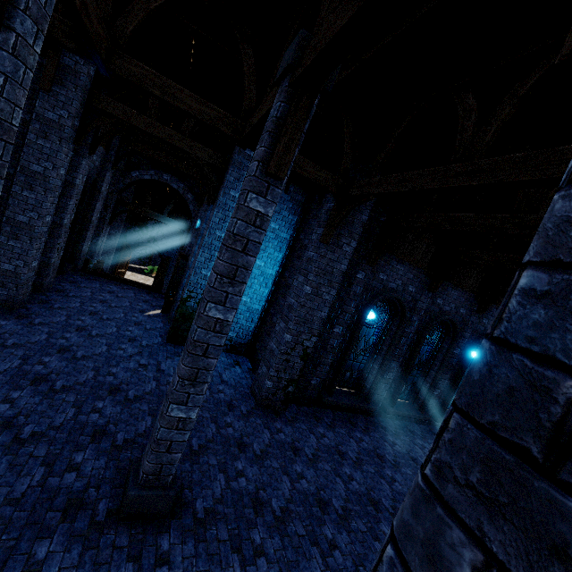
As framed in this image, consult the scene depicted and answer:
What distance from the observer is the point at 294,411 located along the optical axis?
927cm

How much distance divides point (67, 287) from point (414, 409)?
15.2 metres

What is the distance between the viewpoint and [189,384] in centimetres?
423

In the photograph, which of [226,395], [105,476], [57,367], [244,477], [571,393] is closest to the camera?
[571,393]

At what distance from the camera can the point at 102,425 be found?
5809 mm

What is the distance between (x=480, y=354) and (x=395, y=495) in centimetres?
856

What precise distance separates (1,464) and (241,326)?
25.4ft

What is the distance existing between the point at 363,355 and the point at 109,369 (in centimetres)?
827

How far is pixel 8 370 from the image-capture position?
20.5 ft

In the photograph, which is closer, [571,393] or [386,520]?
[571,393]

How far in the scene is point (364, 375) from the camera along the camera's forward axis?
35.9 feet

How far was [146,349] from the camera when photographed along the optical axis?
944 cm

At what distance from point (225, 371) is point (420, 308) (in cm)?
747

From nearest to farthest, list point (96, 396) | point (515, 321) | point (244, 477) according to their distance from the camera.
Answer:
point (515, 321) < point (244, 477) < point (96, 396)

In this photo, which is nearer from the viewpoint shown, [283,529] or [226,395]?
[283,529]

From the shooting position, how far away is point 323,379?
982 cm

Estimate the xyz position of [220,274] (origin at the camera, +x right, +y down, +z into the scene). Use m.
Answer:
(-0.92, -0.16, 4.01)

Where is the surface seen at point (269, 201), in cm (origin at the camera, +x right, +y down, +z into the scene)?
(-23, -118, 399)

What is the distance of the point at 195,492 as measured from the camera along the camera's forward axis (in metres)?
5.18

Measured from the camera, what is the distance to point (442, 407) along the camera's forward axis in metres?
12.4

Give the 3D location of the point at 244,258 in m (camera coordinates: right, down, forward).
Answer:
(-0.59, -0.39, 4.06)

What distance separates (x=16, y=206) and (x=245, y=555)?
1016cm

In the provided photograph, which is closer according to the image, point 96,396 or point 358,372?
point 96,396
